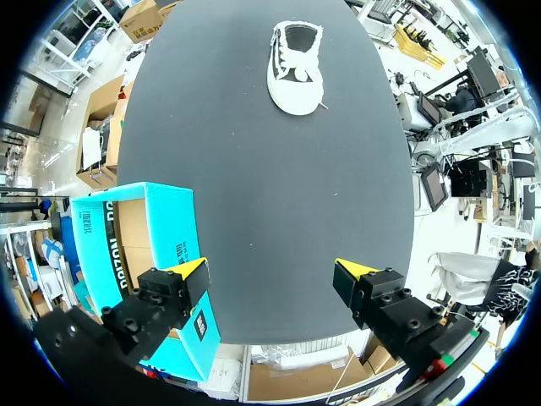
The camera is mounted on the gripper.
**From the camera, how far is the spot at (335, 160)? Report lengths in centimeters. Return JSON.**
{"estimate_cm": 31.9}

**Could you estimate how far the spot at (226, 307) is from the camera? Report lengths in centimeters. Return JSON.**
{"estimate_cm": 31.5}

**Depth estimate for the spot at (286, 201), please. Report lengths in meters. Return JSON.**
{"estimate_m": 0.316}

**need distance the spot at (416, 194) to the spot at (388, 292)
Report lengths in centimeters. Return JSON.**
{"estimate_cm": 112.2}

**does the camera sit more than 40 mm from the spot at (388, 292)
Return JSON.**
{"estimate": true}

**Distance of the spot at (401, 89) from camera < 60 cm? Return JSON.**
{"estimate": false}

